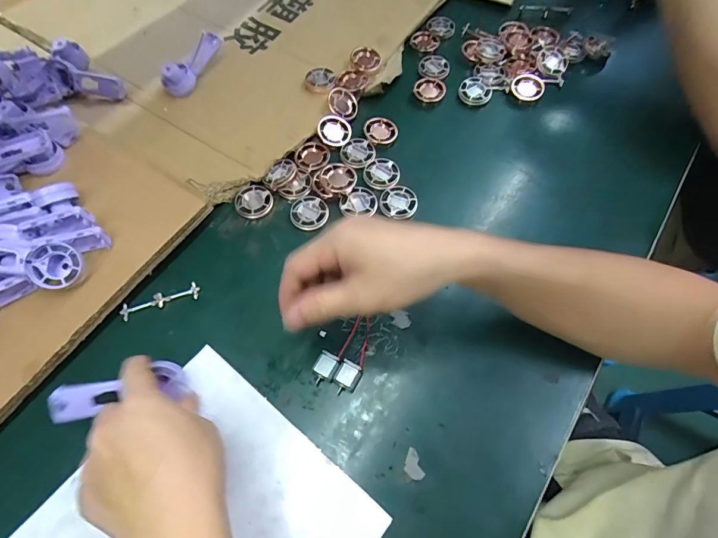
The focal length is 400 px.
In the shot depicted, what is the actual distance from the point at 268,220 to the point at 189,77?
220 mm

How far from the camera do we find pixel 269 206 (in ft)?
1.406

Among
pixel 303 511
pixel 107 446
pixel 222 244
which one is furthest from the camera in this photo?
pixel 222 244

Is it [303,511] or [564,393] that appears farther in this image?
[564,393]

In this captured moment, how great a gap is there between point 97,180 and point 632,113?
653 millimetres

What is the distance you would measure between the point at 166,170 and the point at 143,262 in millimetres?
117

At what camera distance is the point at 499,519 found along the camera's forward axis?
302 millimetres

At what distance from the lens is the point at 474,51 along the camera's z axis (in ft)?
1.708

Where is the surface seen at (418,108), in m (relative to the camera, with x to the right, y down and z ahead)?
(0.075, -0.201, 0.500)

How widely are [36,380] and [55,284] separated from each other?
8.1 cm

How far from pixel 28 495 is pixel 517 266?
0.441 meters

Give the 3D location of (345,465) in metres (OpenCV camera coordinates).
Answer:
(-0.011, 0.156, 0.319)

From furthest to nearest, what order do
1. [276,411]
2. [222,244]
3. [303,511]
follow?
[222,244] > [276,411] > [303,511]

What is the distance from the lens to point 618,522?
0.322m

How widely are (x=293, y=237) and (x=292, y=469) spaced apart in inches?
8.43

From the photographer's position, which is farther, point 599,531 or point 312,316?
point 599,531

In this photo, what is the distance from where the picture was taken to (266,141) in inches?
18.36

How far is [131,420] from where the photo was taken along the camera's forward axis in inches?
9.69

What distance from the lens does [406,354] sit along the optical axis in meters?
0.360

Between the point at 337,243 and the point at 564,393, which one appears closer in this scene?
the point at 337,243

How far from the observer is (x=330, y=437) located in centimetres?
32.9

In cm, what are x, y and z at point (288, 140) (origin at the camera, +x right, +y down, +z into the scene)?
(-8.1, -14.8, 46.2)

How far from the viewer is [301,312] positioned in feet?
0.916
